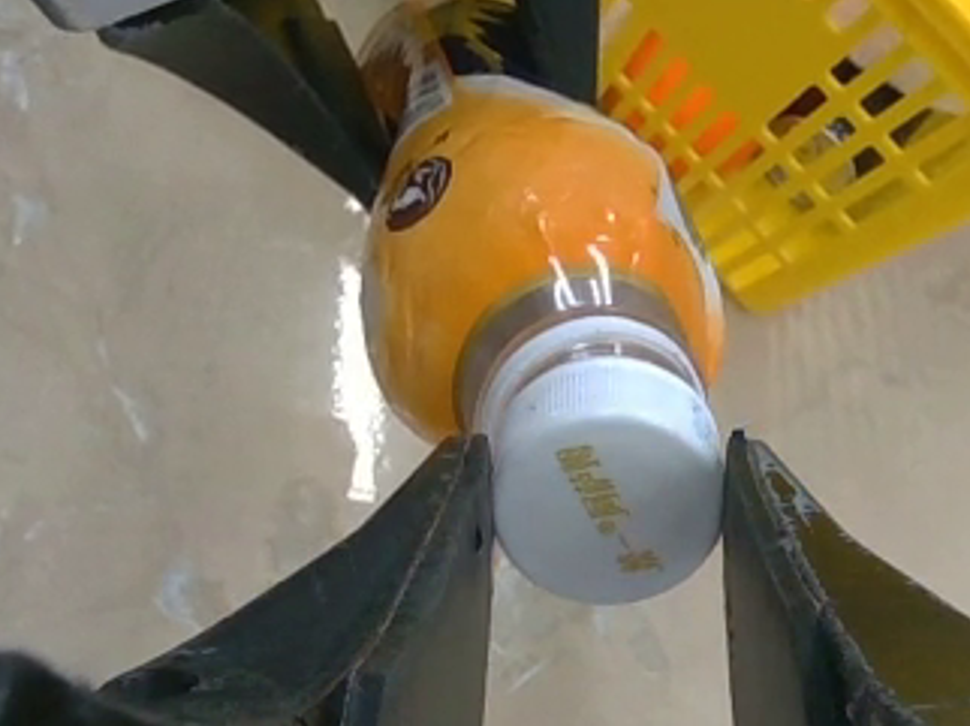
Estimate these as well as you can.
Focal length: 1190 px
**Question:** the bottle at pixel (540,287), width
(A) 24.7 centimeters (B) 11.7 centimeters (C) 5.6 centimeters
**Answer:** (C) 5.6 centimeters

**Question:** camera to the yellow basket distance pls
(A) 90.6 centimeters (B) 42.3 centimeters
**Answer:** (B) 42.3 centimeters

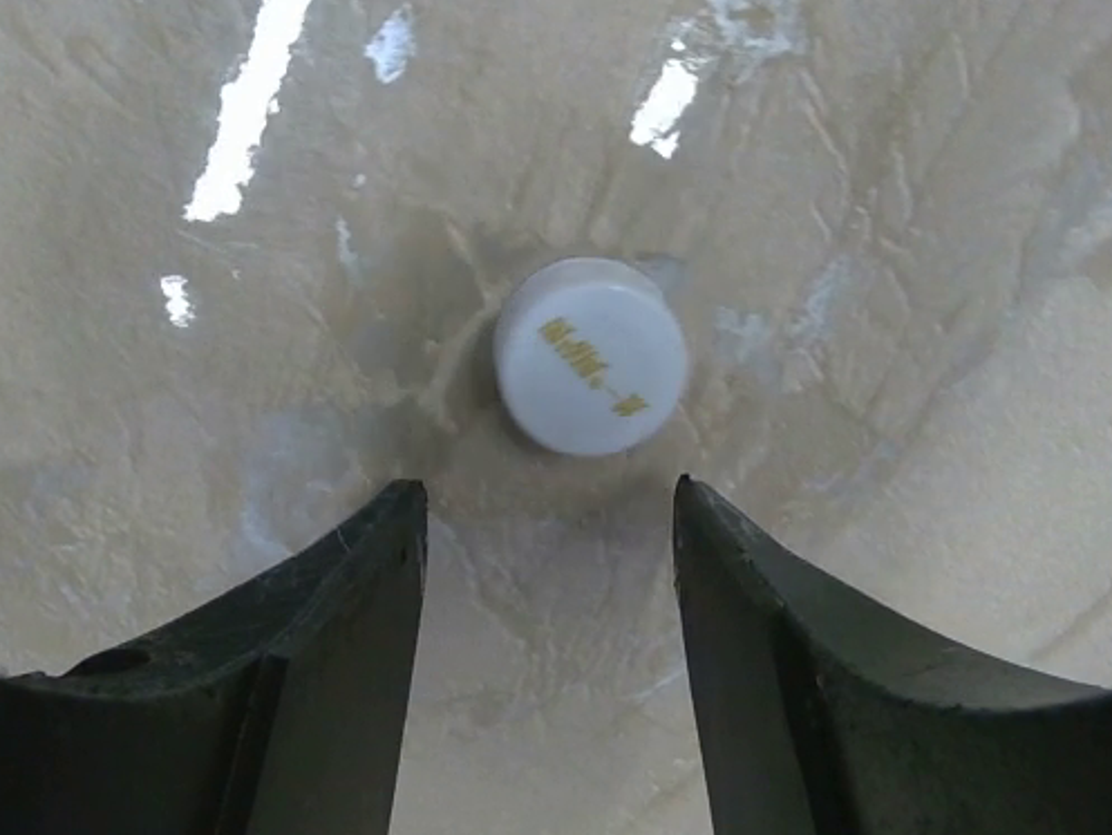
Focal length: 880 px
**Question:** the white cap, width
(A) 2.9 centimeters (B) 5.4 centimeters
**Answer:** (A) 2.9 centimeters

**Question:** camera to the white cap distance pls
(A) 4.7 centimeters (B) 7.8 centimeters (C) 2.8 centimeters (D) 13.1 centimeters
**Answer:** (D) 13.1 centimeters

